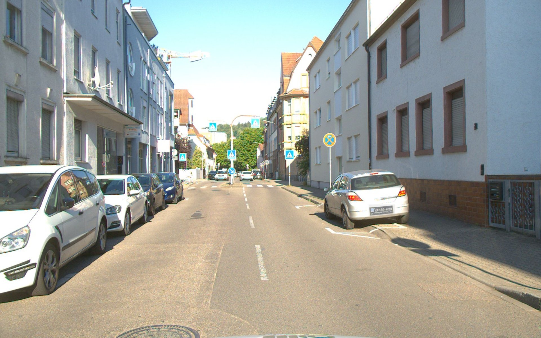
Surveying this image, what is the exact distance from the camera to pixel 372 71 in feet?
67.8

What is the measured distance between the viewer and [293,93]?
58.6 meters

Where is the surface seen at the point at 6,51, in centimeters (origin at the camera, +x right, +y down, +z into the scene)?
(-760, -311, 1288)

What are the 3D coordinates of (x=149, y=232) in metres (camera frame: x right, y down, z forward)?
(-3.25, 1.64, 11.83)

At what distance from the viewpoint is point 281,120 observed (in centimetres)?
6268

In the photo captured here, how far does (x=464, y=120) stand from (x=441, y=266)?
20.0 ft

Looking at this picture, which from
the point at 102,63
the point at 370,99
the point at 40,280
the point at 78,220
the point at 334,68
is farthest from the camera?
the point at 334,68

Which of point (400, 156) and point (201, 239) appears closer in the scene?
point (201, 239)

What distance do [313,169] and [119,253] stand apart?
29.6 metres

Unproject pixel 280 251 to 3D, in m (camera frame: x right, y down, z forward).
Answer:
(0.11, 1.55, 8.70)

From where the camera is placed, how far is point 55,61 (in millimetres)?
16429

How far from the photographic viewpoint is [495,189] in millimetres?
10673

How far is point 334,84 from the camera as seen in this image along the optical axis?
29.3m

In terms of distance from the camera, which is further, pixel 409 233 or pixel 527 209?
pixel 409 233

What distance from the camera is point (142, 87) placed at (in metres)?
32.8

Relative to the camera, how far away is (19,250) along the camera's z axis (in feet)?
16.9

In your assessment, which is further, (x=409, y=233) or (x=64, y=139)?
(x=64, y=139)

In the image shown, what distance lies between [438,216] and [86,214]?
9.93 m

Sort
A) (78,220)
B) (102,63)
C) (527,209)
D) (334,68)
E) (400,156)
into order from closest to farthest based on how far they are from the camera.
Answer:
1. (78,220)
2. (527,209)
3. (400,156)
4. (102,63)
5. (334,68)

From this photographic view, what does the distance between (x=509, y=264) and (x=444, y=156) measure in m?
6.49

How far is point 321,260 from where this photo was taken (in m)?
7.90

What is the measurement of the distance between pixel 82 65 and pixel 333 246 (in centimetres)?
1469

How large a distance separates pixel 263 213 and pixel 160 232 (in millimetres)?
5364
